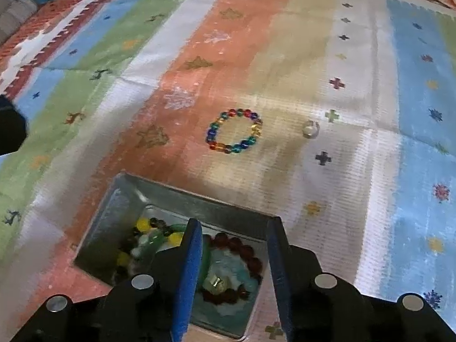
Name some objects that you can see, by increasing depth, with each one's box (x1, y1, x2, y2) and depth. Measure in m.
1. metal tray: [74, 173, 272, 341], 0.241 m
2. silver ring: [302, 120, 320, 139], 0.310 m
3. colorful bead bracelet: [206, 109, 263, 154], 0.320 m

